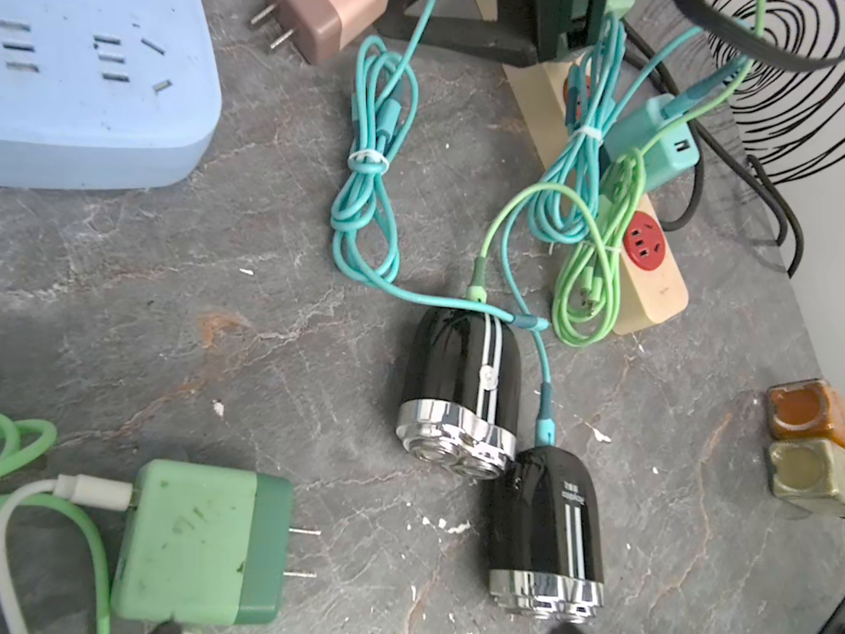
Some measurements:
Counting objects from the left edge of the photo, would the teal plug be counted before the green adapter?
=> no
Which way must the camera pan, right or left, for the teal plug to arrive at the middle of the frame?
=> right
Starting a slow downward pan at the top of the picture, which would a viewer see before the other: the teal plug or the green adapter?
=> the teal plug
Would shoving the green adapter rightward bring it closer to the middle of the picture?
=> yes
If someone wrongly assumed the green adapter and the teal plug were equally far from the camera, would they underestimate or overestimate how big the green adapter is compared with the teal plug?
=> overestimate
